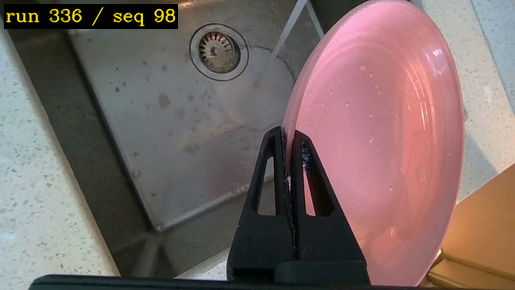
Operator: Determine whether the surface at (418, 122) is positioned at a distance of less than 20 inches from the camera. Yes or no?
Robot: Yes
